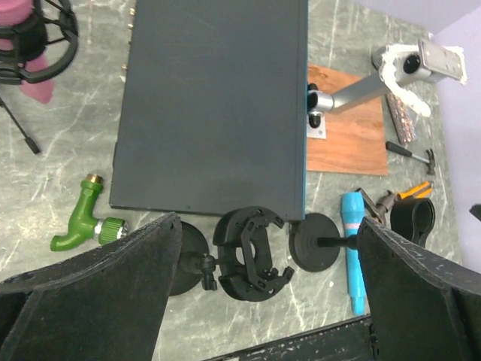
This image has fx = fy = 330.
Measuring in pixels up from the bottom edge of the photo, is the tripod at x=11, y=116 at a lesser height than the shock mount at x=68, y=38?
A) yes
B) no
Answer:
A
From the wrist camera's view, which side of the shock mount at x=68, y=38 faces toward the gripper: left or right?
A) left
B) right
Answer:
B
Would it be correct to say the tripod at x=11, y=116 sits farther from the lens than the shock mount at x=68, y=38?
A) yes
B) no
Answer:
A
